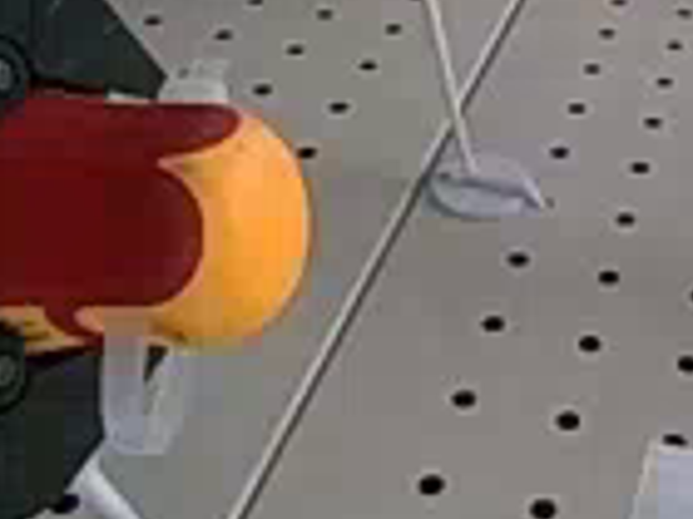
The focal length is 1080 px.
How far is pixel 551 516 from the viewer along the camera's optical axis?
0.875 feet

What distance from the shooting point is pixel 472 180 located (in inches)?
13.96

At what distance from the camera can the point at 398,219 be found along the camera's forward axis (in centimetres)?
35.0

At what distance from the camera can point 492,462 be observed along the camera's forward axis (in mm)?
276

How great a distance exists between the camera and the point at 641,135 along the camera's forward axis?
37.5 cm

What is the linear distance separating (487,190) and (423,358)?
7.5cm

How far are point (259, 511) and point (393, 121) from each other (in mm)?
162

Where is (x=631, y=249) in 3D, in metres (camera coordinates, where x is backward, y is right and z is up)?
(-0.331, 0.089, 0.003)

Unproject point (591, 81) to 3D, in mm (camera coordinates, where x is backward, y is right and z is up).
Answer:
(-402, 93, 68)

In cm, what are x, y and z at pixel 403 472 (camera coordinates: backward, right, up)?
(-27.6, 1.5, -5.3)

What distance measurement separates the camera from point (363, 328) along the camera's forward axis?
0.314m

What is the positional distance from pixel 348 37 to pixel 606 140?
4.52 inches

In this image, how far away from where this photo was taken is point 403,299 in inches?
12.65

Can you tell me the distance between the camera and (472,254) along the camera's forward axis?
33.3 centimetres

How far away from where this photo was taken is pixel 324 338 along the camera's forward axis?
0.311 metres
